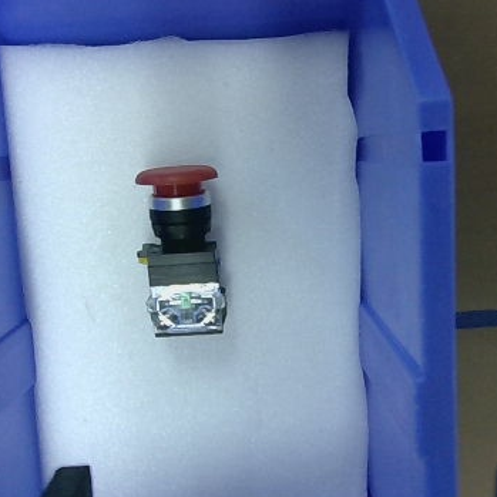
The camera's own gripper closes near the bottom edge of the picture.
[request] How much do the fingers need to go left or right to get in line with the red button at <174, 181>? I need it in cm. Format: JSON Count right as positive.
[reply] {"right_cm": -4.7}
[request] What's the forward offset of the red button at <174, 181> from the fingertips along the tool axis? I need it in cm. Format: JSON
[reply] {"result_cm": 14.4}
